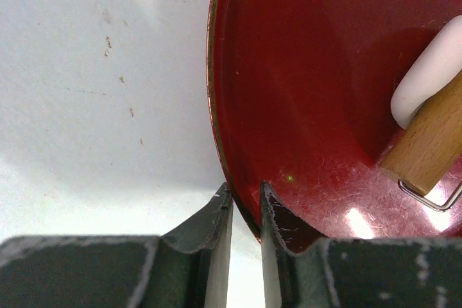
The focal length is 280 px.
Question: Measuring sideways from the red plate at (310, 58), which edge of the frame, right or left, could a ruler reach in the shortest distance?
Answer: right

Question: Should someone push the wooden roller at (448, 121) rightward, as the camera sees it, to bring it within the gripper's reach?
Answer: no

